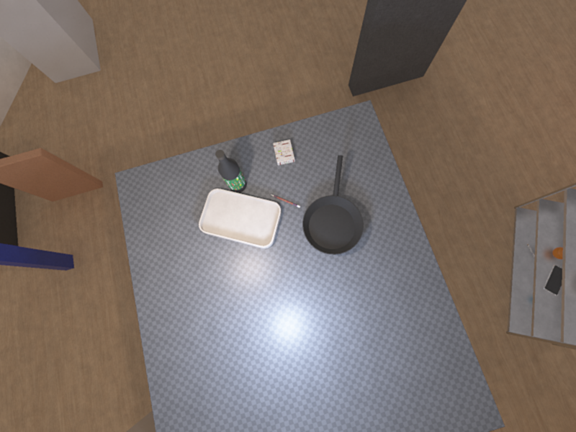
the bottle at column 230, row 172 distance to camera (m)	1.1
the surface at column 284, row 70 → the tray at column 240, row 218 length (m)	1.6
the surface at column 11, row 191 observed depth (m)	2.2
the pan at column 333, row 221 → the box at column 284, row 152 length (m)	0.4
